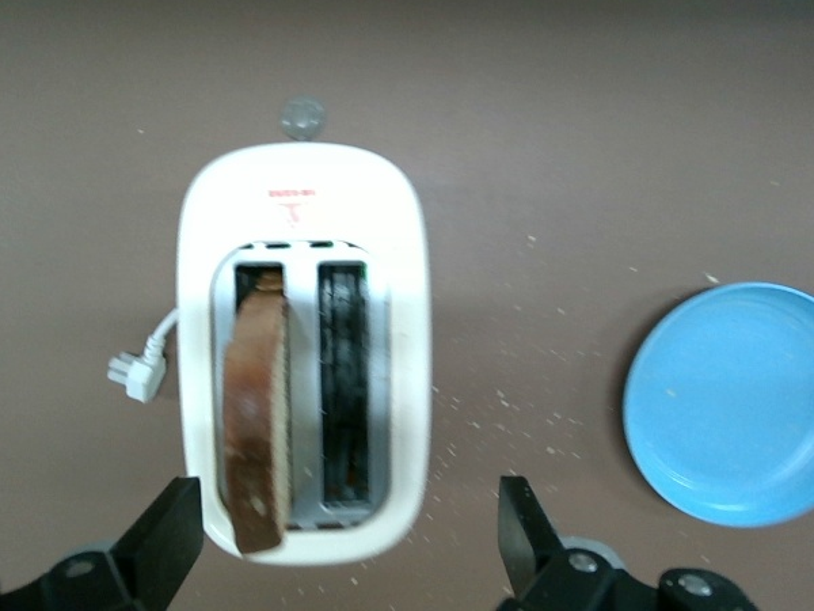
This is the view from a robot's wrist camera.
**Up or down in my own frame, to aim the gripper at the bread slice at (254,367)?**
Up

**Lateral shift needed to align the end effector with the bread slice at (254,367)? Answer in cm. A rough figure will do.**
Left by 4 cm

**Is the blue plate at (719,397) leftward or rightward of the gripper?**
Right

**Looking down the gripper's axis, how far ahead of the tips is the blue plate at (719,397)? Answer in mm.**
Approximately 266 mm

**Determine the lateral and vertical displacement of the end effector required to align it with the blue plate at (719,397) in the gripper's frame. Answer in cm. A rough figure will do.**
Right by 29 cm, then down by 5 cm

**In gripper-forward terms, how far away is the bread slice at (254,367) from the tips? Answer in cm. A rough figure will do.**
Approximately 4 cm

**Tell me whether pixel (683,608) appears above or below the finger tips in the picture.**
Below

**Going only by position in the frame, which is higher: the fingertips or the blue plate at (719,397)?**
The blue plate at (719,397)

